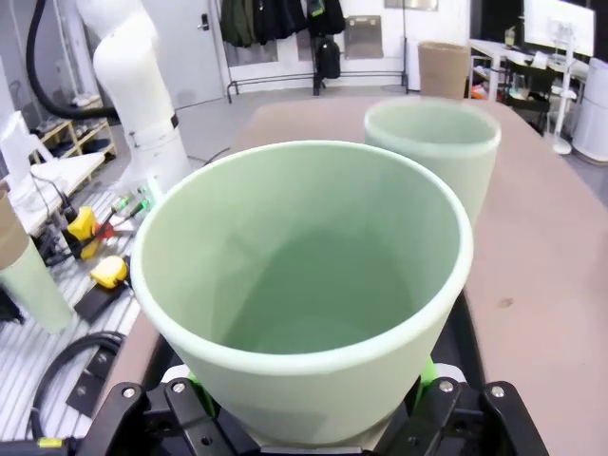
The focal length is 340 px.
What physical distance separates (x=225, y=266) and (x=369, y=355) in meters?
0.090

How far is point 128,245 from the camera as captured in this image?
63.6cm

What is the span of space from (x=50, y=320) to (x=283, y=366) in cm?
59.9

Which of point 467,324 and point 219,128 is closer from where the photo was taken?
point 467,324

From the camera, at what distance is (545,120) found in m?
2.212

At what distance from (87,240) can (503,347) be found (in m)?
0.707

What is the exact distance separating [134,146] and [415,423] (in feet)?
2.217

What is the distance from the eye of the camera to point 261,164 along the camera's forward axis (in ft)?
0.432

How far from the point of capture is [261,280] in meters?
0.158

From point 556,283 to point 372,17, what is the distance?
12.538ft

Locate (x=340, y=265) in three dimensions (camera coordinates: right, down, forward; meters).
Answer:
(0.015, 0.013, 0.157)

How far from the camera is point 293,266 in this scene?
0.160 metres

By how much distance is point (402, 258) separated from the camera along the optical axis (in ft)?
0.434

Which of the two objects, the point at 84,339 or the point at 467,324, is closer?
the point at 467,324

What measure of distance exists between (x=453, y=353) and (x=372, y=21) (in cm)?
389.7

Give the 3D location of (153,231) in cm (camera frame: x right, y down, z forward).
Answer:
(-4.8, -0.2, 10.0)

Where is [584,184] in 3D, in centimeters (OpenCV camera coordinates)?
(43.5, -8.2, 41.4)

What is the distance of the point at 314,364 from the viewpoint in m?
0.062

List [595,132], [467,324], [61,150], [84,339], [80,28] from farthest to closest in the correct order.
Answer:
1. [80,28]
2. [61,150]
3. [595,132]
4. [84,339]
5. [467,324]

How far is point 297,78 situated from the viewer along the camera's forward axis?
12.254 feet

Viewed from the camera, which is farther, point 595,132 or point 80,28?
point 80,28

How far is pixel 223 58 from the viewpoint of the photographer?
3575 millimetres

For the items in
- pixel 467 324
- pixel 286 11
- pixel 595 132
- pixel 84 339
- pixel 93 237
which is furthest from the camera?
pixel 286 11
